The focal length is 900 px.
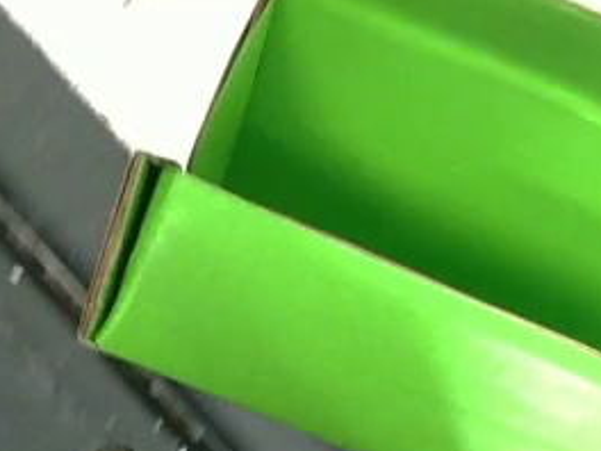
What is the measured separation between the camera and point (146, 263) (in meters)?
0.11

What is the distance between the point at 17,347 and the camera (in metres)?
0.21

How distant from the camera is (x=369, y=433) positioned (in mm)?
114

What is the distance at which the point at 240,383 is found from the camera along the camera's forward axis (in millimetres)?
112

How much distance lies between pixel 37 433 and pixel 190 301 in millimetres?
121

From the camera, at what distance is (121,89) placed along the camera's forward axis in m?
0.20

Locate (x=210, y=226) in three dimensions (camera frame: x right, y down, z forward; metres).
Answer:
(-0.010, 0.000, 0.104)

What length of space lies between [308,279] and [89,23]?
0.368 ft

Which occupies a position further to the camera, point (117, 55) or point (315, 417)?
point (117, 55)

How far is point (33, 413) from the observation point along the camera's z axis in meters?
0.21

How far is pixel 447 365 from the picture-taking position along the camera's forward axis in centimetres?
10.8

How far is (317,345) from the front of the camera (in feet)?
0.36

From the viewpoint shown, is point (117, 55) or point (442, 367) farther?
point (117, 55)

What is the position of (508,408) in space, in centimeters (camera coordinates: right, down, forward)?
(2.6, 2.3, 11.0)

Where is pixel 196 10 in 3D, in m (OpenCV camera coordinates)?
(-0.022, -0.044, 0.193)

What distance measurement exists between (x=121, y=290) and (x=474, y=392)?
4.5 cm

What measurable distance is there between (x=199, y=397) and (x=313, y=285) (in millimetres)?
110

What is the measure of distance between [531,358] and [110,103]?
0.12m

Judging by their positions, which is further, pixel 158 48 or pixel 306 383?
pixel 158 48

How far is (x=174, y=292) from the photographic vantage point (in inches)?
4.24
